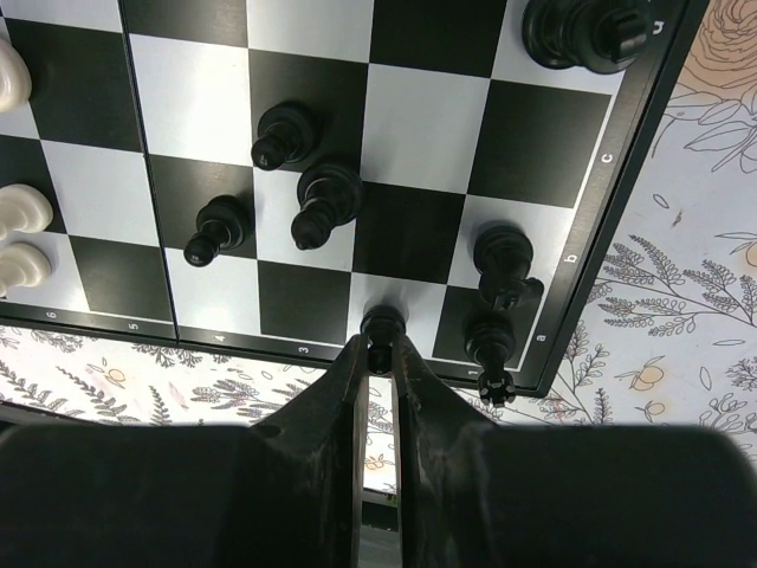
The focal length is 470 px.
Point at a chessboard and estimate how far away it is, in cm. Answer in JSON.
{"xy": [466, 136], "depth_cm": 12.7}
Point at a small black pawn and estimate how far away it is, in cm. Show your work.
Position in the image: (225, 224)
Opposite edges: (200, 212), (226, 249)
Size in pixels = sqrt((226 - 200)^2 + (249 - 212)^2) = 45 px
Actual size: about 1.3 cm
Distance from the camera = focal length * actual size / size in pixels = 470 * 1.3 / 45 = 13.6 cm
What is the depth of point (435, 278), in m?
0.152
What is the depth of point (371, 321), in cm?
15.7
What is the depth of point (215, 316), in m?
0.168
